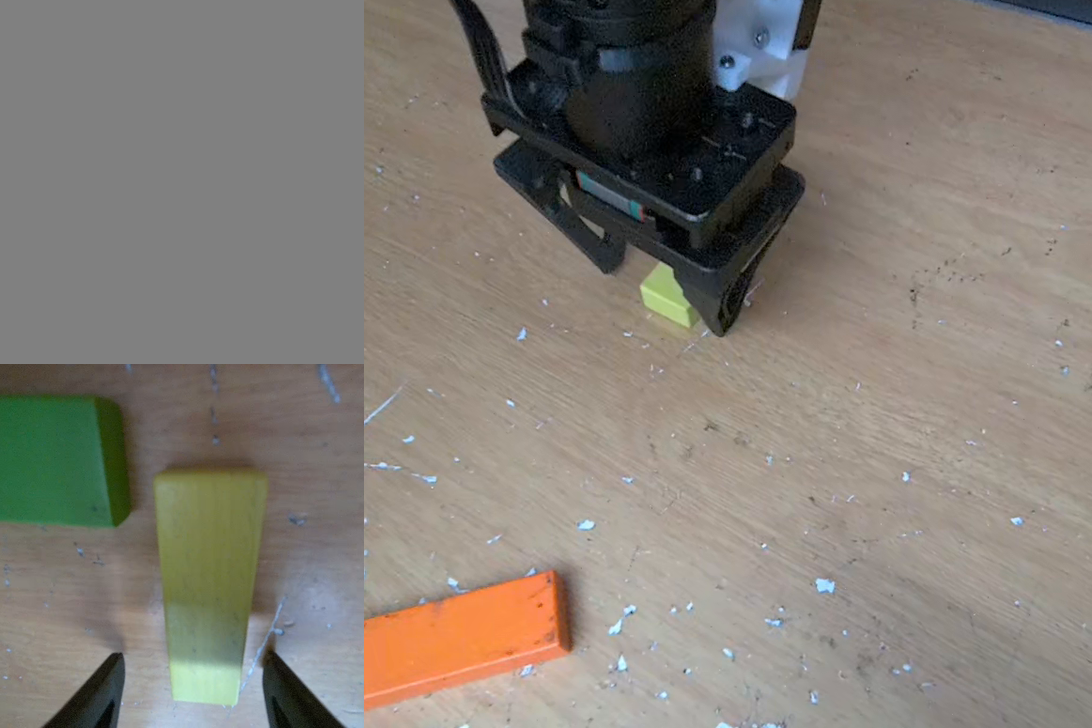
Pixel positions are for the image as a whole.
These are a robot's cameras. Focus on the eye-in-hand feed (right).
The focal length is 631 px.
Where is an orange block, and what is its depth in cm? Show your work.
Location: (442, 644)
Endpoints: (429, 602), (453, 687)
Span in the image = sqrt((453 - 429)**2 + (687 - 602)**2) = 88 px
Physical span ~ 3.1 cm
Depth = focal length * physical span / span in the image = 631 * 3.1 / 88 = 22.2 cm
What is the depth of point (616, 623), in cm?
24.8
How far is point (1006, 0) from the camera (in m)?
0.447
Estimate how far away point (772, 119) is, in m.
0.223
